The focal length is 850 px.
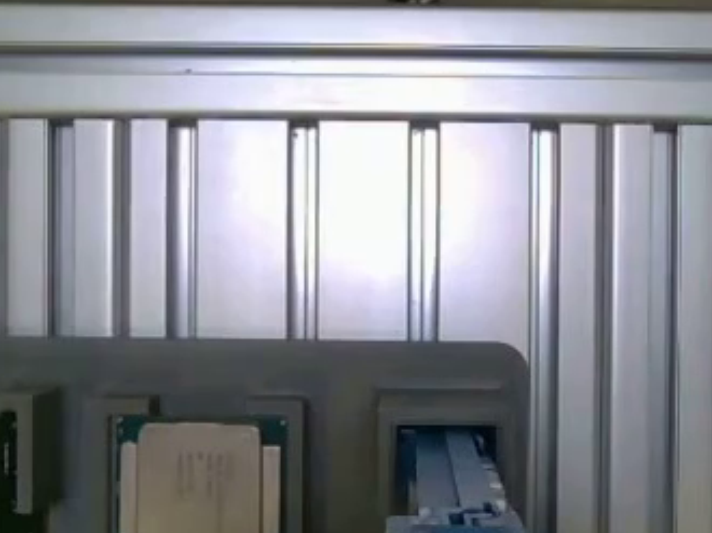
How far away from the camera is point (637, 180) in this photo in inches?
10.87

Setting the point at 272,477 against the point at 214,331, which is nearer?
the point at 272,477

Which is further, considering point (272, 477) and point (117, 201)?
point (117, 201)

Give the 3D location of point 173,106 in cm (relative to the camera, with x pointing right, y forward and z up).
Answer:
(-5.9, 28.0, 5.2)

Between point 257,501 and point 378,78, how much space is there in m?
0.139

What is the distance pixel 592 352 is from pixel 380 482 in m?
0.082

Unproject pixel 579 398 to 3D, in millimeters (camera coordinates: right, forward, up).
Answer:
(73, 274, -43)

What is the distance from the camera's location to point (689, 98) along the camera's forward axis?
0.276 m

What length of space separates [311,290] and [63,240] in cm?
8.3

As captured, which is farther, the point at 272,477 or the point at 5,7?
the point at 5,7

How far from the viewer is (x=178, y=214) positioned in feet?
0.923

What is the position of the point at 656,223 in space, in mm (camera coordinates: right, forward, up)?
(100, 276, 14)

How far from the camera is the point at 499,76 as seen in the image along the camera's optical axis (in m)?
0.279

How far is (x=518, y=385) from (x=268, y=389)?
8.0cm

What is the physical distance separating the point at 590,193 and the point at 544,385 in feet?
0.213

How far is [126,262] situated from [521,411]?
13.6cm

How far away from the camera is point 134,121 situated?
0.924 ft

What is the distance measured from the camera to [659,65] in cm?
27.8

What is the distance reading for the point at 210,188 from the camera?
0.280m

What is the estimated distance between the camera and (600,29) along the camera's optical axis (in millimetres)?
276

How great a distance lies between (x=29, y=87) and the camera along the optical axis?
11.11 inches
